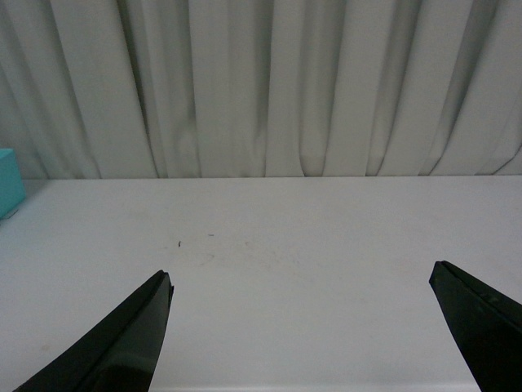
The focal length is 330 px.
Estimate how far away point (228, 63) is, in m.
0.544
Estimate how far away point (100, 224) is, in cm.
58.0
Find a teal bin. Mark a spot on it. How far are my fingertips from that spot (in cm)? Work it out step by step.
Where the fingertips would meet: pixel (286, 272), depth ≈ 10.0 cm
Teal bin: pixel (11, 187), depth ≈ 59.1 cm
Ahead = object depth − fingertip depth = 59.1 − 10.0 = 49.1 cm
Right of the fingertips ≈ -46.6 cm
Down from the fingertips ≈ -4.5 cm
Straight-line distance = √(ahead² + right² + down²) = √(49.1² + (-46.6)² + (-4.5)²) = 67.8 cm
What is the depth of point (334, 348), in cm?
36.8
